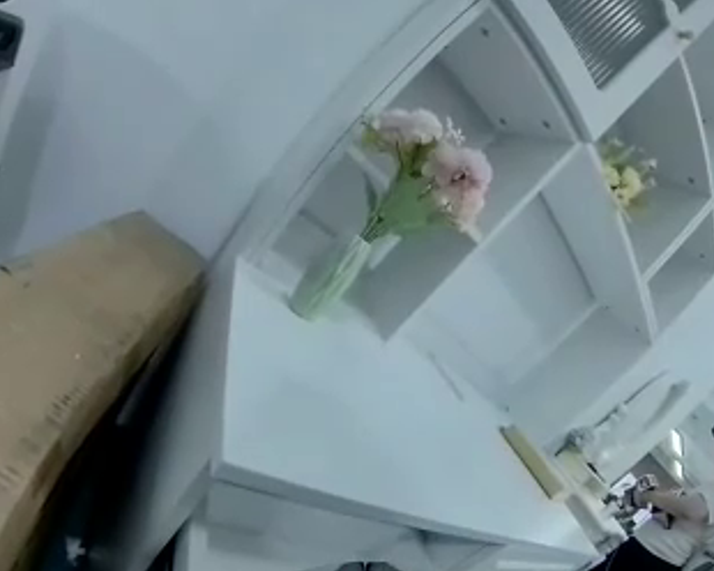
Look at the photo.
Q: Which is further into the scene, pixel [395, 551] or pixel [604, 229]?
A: pixel [604, 229]
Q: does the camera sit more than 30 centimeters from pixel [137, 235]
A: yes
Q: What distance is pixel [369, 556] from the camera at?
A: about 38.8 centimeters
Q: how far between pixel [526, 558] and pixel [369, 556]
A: about 28.5 centimeters
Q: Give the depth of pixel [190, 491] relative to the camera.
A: about 19.8 centimeters
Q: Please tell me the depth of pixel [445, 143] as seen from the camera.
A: about 44.5 centimeters
